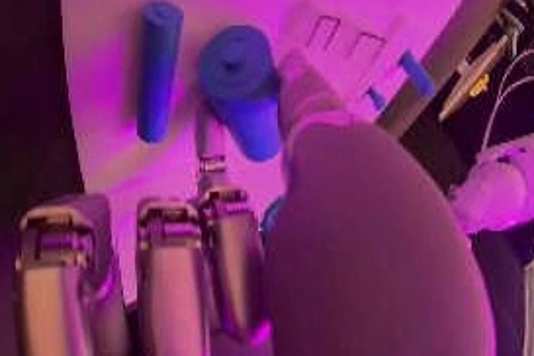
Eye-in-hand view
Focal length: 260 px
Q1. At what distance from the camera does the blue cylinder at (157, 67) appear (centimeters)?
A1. Approx. 8.5 cm

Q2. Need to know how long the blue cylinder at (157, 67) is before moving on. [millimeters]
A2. Approx. 48 mm

